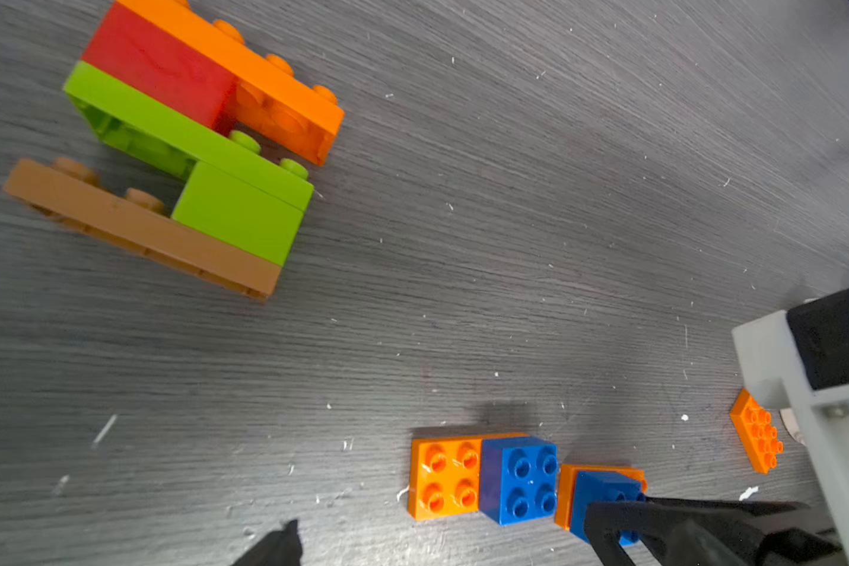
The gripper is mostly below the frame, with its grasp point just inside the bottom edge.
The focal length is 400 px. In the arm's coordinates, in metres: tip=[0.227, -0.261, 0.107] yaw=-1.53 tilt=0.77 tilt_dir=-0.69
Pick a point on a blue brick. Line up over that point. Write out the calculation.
Blue brick: pixel (521, 462)
Spot straight below the gripper: (360, 468)
Error right in the picture ≈ 0.060 m
Error up in the picture ≈ 0.002 m
Picture right, in the arm's axes = (cos(yaw), sin(yaw)) = (cos(-1.53), sin(-1.53)) = (0.041, -0.999)
Picture up, in the arm's axes = (-sin(yaw), cos(yaw)) = (0.999, 0.041)
Move = error right × picture right + error up × picture up = 0.060 × (0.041, -0.999) + 0.002 × (0.999, 0.041) = (0.004, -0.060) m
Goal = tip + move = (0.227, -0.261) + (0.004, -0.060) = (0.231, -0.321) m
Length of the move = √(0.004² + (-0.060)²) = 0.060 m
Lined up to begin with (within 0.02 m)? 0.060 ≥ 0.02, so no
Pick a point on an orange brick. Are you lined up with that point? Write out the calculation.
Orange brick: pixel (750, 417)
Spot straight below the gripper: (360, 468)
Error right in the picture ≈ 0.310 m
Error up in the picture ≈ 0.000 m
Picture right, in the arm's axes = (cos(yaw), sin(yaw)) = (cos(-1.53), sin(-1.53)) = (0.041, -0.999)
Picture up, in the arm's axes = (-sin(yaw), cos(yaw)) = (0.999, 0.041)
Move = error right × picture right + error up × picture up = 0.310 × (0.041, -0.999) + 0.000 × (0.999, 0.041) = (0.013, -0.310) m
Goal = tip + move = (0.227, -0.261) + (0.013, -0.310) = (0.240, -0.571) m
Length of the move = √(0.013² + (-0.310)²) = 0.310 m
Lined up (within 0.02 m)? 0.310 ≥ 0.02, so no
